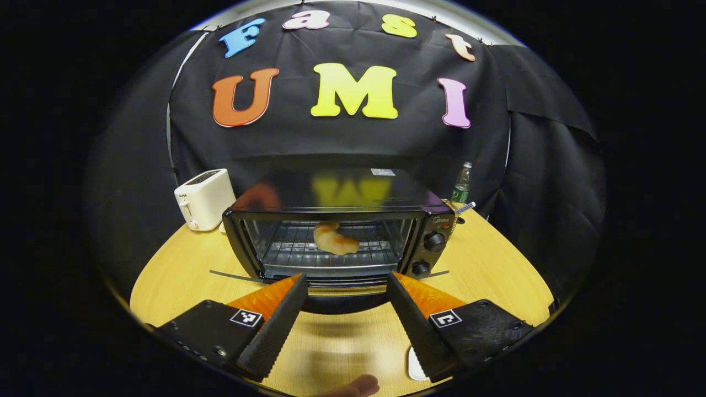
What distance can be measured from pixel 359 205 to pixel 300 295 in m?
0.135

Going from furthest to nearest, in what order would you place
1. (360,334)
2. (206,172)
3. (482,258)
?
(206,172)
(482,258)
(360,334)

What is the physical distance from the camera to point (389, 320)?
22.0 cm

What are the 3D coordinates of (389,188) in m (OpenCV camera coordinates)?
(0.061, -0.026, 0.273)

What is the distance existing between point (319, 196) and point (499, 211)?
3.338 ft

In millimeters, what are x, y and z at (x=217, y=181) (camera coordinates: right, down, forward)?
(-413, -78, 429)

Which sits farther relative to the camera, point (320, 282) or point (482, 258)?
point (482, 258)

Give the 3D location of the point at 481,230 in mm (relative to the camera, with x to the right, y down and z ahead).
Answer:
(419, 98, 448)

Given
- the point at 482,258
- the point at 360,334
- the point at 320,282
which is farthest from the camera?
the point at 482,258

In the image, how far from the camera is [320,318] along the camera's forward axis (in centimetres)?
22.2

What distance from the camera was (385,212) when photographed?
20.4 centimetres

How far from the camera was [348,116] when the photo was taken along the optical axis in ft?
1.852

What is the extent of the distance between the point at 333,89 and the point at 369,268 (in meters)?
0.647

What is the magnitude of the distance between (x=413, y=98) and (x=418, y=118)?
0.314 feet

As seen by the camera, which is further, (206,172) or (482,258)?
(206,172)

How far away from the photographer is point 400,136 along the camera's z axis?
609 millimetres

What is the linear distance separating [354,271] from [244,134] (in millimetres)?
649

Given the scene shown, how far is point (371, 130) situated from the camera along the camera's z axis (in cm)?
59.3

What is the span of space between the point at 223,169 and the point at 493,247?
0.904m

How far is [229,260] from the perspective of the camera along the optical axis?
313 mm

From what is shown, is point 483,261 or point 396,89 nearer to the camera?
point 483,261

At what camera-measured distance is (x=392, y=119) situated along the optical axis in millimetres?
580

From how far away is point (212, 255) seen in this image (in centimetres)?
31.4
